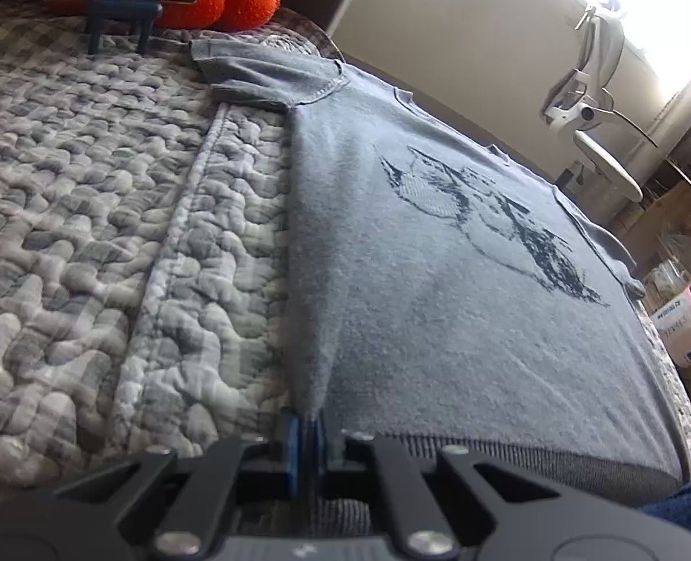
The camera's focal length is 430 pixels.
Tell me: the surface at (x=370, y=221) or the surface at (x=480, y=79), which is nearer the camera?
the surface at (x=370, y=221)
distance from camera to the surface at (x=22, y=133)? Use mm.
roughly 212 mm
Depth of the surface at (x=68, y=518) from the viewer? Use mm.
roughly 54 mm
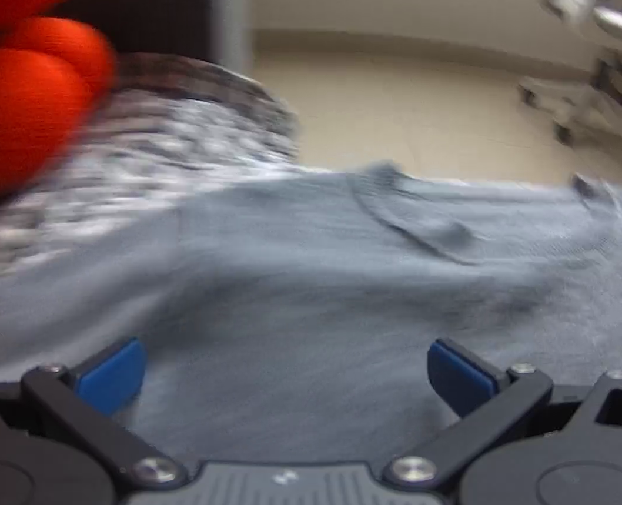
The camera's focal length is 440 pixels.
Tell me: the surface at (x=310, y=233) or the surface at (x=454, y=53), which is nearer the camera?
the surface at (x=310, y=233)
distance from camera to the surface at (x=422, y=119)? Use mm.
roughly 1303 mm
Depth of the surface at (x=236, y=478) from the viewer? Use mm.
roughly 60 mm
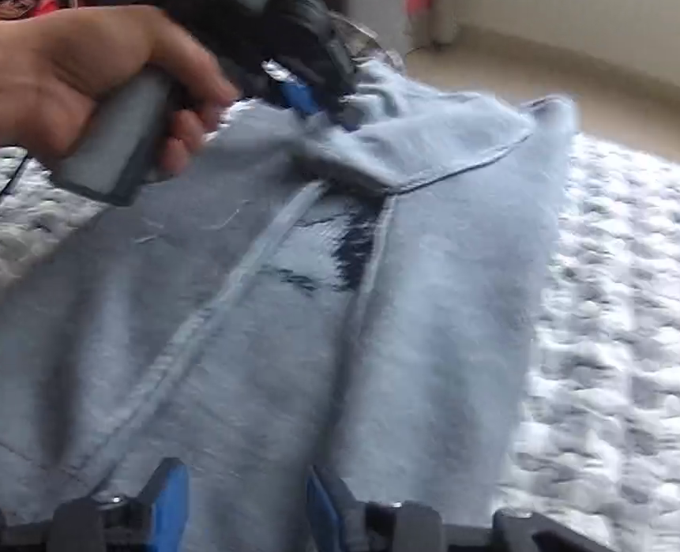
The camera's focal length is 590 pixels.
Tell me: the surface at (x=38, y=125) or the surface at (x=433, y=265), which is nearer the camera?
the surface at (x=38, y=125)
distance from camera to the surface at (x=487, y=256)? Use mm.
roughly 315 mm
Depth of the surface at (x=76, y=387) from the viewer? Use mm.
roughly 231 mm
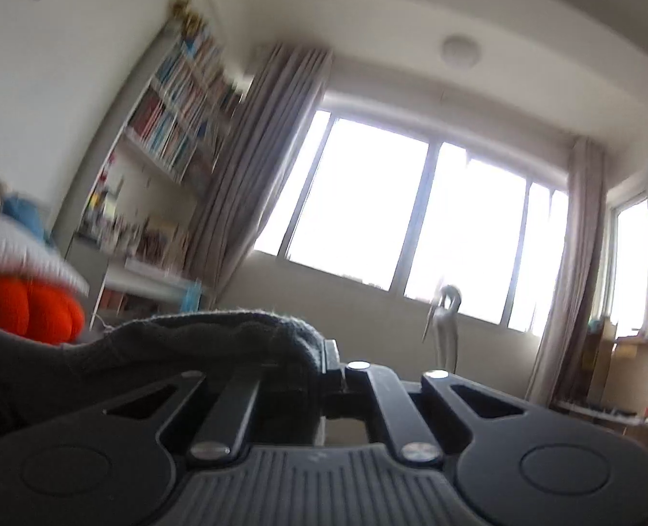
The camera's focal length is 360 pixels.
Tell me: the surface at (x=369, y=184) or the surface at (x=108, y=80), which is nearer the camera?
the surface at (x=108, y=80)
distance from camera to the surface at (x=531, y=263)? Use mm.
roughly 2218 mm
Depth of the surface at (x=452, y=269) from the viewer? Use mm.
roughly 2256 mm
